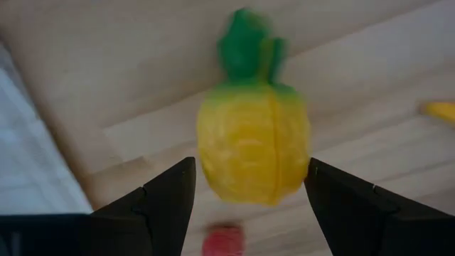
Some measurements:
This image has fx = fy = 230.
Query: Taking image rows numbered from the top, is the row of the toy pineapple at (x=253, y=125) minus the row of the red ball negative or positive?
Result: Negative.
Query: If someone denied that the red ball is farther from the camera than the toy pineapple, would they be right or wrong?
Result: Wrong.
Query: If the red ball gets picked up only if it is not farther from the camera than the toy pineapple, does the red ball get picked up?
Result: No.
